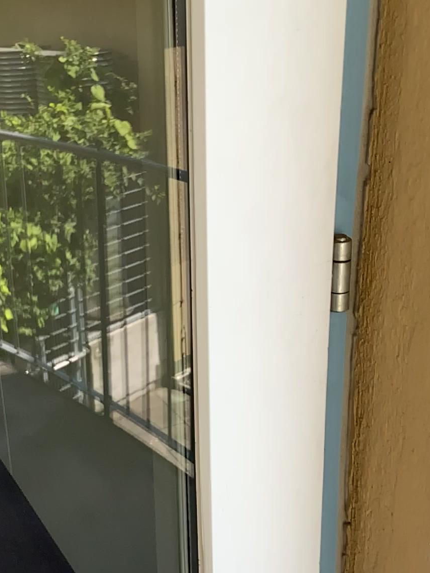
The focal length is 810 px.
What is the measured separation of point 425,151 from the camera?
64 cm

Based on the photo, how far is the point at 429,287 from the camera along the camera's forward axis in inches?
26.3

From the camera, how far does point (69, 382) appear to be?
1960mm

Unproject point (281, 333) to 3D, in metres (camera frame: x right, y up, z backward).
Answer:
(0.06, -0.04, -0.70)

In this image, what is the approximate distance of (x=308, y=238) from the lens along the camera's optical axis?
2.25 feet

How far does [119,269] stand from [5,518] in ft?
4.20

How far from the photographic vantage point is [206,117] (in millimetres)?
607

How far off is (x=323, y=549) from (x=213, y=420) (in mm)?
264

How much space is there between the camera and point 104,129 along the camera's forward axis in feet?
4.87

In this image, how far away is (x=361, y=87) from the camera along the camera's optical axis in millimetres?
677

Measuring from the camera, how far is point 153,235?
3.84 feet

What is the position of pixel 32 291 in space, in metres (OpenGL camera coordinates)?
(-0.45, -0.01, -1.96)

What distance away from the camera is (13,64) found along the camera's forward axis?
1.87 meters

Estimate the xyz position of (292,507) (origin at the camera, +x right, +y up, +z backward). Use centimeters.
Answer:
(7, -21, -77)

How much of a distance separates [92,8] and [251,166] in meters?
0.95

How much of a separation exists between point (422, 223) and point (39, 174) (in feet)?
4.19

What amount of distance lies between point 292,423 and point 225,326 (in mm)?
131

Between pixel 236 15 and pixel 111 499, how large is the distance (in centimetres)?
144
